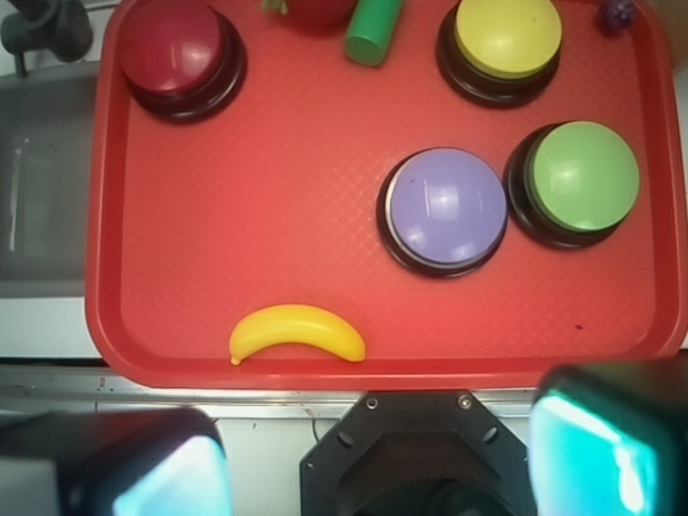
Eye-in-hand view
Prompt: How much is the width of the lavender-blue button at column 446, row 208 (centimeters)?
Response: 7.6

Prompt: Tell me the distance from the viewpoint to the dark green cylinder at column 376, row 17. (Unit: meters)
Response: 0.263

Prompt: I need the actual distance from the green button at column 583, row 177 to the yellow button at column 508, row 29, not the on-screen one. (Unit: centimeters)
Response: 10.6

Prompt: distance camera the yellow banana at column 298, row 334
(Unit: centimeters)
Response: 25.8

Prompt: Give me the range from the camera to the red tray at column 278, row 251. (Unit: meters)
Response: 0.281

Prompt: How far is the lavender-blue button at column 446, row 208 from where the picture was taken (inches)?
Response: 9.8

